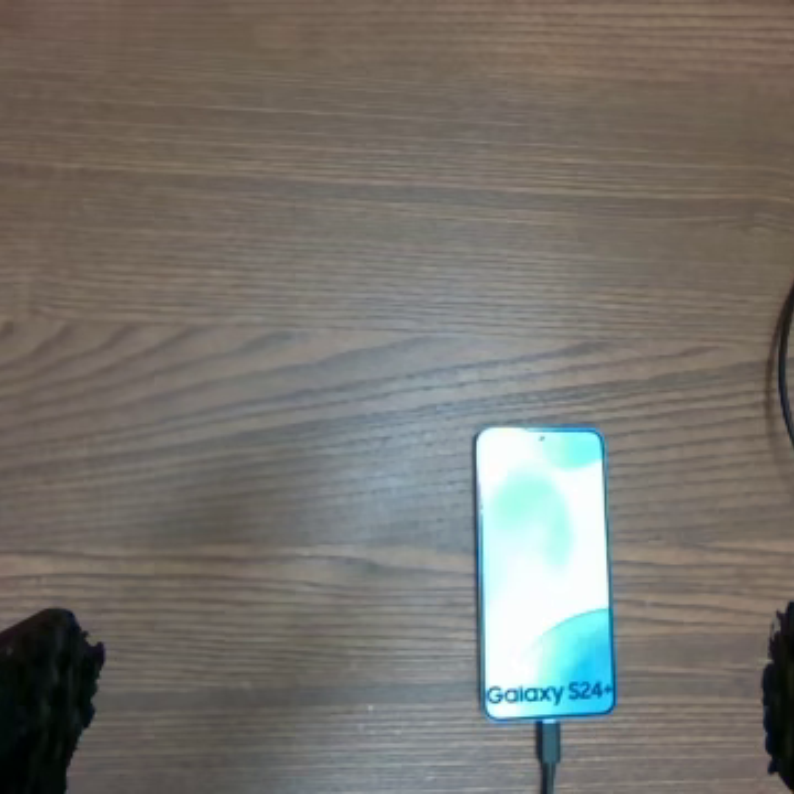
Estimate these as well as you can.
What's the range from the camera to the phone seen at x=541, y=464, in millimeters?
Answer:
Approximately 408 millimeters.
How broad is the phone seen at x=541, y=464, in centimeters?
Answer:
Approximately 7.4 centimeters.
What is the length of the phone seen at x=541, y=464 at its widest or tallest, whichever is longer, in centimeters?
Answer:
Approximately 15.8 centimeters.
